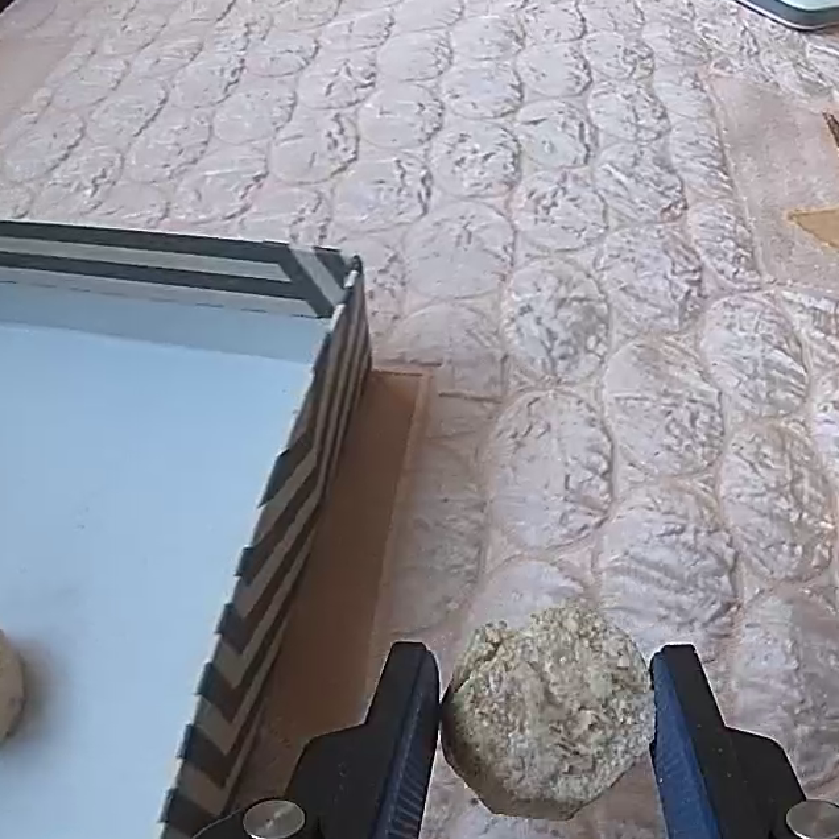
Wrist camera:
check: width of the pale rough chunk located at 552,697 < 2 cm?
nope
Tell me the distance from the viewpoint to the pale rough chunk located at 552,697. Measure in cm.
11.3 cm
